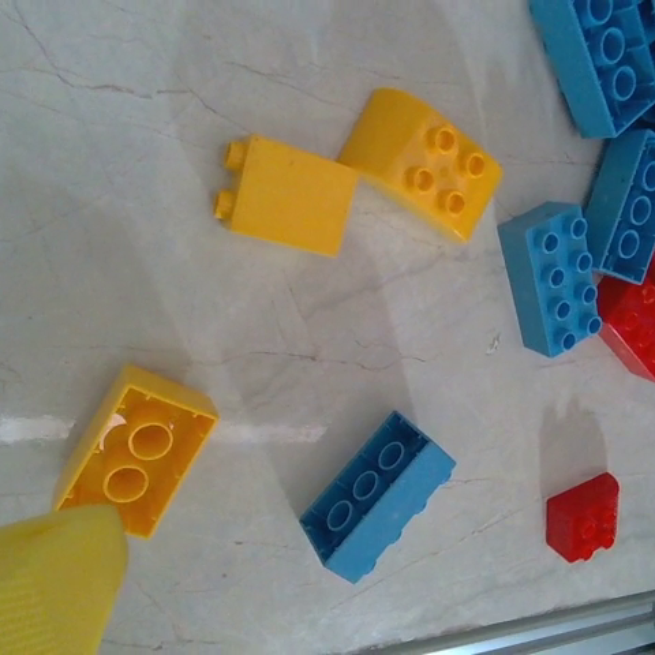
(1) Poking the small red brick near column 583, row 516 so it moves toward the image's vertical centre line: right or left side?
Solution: right
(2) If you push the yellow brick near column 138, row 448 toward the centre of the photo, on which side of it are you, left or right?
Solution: left
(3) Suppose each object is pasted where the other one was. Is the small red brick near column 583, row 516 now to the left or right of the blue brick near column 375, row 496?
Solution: left
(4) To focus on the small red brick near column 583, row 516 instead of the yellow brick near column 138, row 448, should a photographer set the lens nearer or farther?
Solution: farther
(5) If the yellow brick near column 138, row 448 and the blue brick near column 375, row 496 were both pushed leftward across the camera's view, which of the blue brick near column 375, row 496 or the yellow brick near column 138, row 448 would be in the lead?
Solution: the yellow brick
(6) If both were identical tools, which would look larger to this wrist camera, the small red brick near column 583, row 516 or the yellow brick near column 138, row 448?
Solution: the yellow brick
